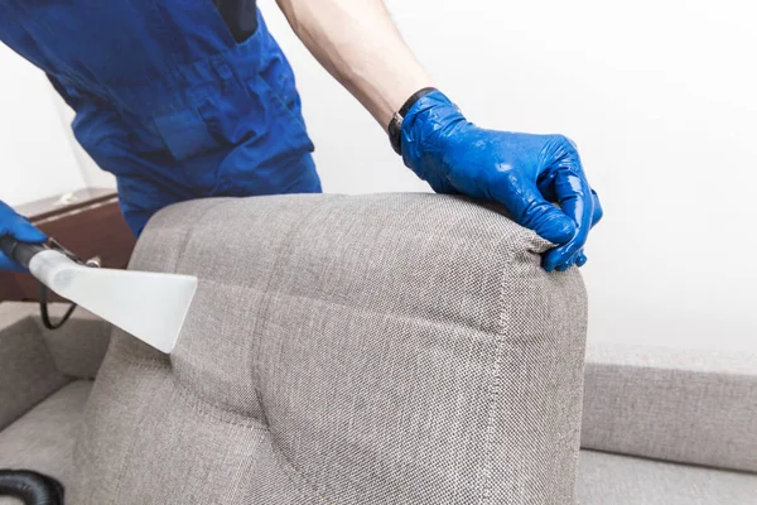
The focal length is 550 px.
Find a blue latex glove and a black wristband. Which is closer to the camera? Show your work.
Blue latex glove: pixel (504, 174), depth: about 40.2 cm
Black wristband: pixel (401, 116), depth: about 47.3 cm
Comparison: 40.2 < 47.3
Closer: blue latex glove
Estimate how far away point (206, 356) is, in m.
0.510
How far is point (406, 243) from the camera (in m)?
0.416
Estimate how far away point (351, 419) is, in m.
0.394
